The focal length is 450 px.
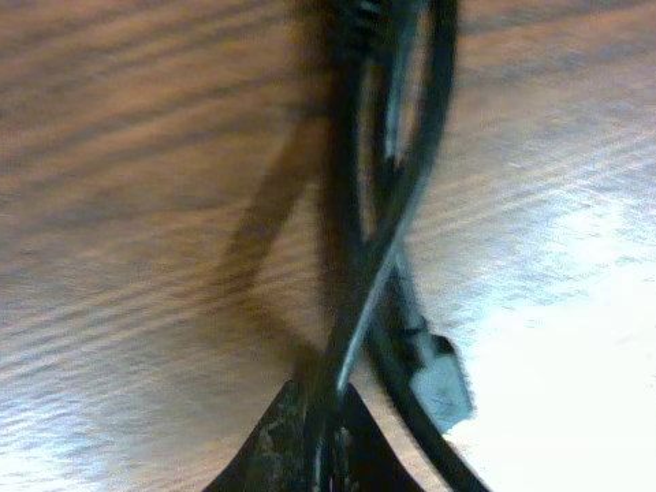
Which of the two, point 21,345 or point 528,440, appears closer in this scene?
point 21,345

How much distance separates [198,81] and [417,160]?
0.044 meters

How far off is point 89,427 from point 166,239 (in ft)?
0.145

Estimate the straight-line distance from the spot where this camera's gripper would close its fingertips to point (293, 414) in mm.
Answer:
19

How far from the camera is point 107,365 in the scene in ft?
0.299

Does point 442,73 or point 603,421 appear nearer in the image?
point 442,73

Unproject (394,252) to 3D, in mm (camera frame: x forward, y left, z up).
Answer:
(86, -13, -1)

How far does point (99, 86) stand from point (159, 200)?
0.022m

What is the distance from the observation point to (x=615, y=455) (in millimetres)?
122

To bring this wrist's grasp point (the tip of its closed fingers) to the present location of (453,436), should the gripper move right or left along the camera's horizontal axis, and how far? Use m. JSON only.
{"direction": "right", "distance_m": 0.032}

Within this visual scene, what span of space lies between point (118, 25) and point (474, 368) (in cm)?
10.4

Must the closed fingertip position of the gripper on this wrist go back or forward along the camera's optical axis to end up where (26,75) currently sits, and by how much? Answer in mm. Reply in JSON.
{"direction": "back", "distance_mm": 18}

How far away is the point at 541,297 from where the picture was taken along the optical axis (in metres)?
0.106

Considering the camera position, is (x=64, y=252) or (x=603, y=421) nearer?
(x=64, y=252)

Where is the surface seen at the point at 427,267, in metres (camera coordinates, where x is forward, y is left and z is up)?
(0.099, -0.022, -0.005)

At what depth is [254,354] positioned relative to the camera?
96mm

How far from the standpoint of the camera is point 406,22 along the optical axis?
0.084m

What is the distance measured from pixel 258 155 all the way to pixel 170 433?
0.064 meters

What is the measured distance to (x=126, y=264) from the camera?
0.087m

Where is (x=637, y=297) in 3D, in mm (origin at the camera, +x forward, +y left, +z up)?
(111, -78, -13)

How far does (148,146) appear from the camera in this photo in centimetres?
8.3

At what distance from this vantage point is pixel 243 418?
0.099 metres

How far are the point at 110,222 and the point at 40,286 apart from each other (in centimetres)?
1.9

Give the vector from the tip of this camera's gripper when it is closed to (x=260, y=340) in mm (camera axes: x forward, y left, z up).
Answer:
(0, 14, 13)

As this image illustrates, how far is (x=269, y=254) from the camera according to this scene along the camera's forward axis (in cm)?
9.2
